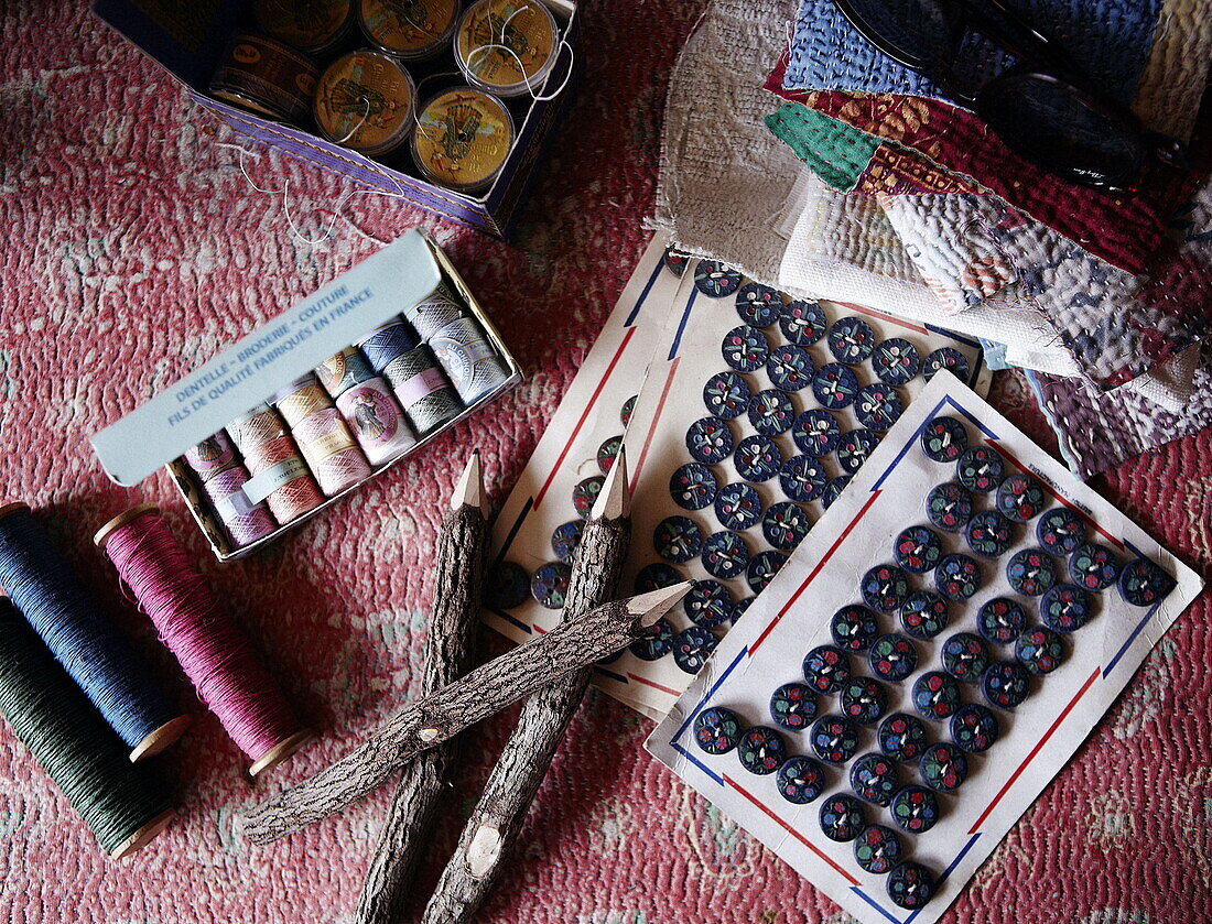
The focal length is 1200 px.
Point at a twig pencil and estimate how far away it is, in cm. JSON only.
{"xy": [460, 708], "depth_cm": 30.9}
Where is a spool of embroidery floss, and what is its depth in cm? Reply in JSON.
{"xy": [203, 637], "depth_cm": 32.0}
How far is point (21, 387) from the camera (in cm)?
34.6
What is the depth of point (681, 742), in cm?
32.2
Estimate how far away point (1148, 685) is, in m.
0.322
